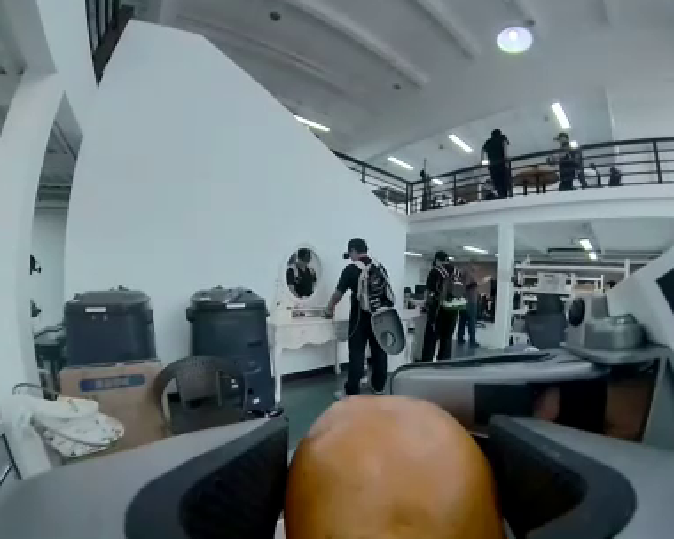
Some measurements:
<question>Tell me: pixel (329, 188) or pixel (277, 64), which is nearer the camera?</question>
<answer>Pixel (329, 188)</answer>
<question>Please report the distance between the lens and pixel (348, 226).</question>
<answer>3.30 metres</answer>
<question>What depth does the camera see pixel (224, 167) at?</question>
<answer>2.42 metres</answer>
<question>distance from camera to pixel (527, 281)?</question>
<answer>4.22 metres</answer>
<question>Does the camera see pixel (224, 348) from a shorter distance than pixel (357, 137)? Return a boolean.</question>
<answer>True</answer>
